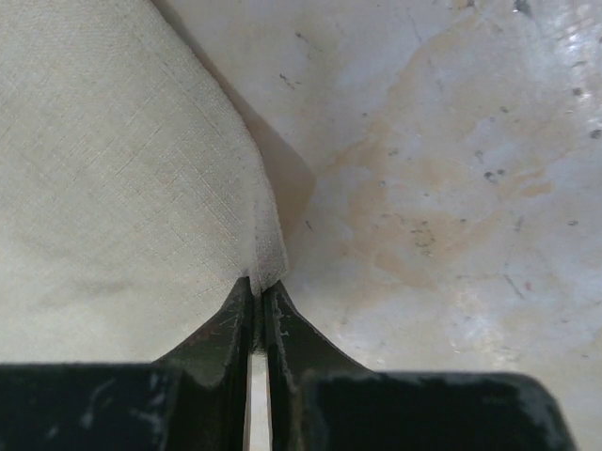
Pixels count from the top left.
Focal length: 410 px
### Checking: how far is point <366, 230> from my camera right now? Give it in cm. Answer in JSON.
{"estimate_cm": 13.2}

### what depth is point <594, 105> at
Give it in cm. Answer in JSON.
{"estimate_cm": 10.2}

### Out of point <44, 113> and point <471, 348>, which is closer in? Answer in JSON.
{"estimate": "point <44, 113>"}

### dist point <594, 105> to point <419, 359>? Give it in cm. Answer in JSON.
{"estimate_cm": 10.0}

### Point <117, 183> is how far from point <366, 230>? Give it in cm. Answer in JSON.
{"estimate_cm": 8.7}

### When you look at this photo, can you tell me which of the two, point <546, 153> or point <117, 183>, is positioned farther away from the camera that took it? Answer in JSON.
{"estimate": "point <117, 183>"}

